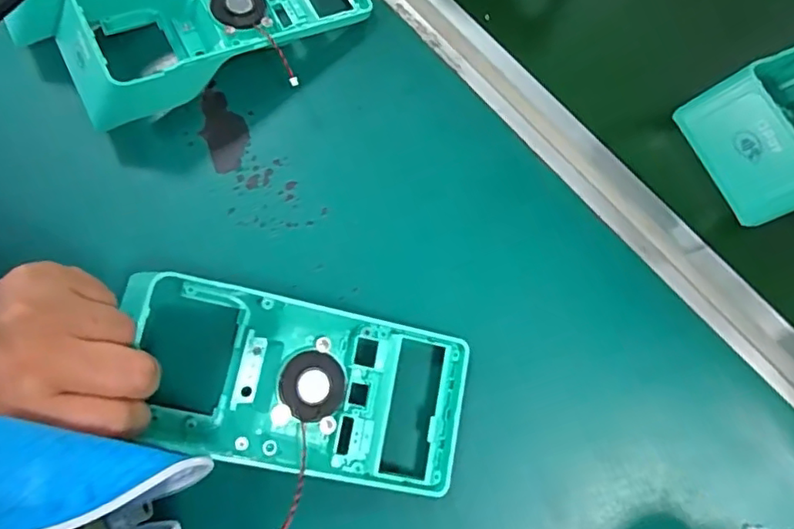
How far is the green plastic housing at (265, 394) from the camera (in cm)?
31.1
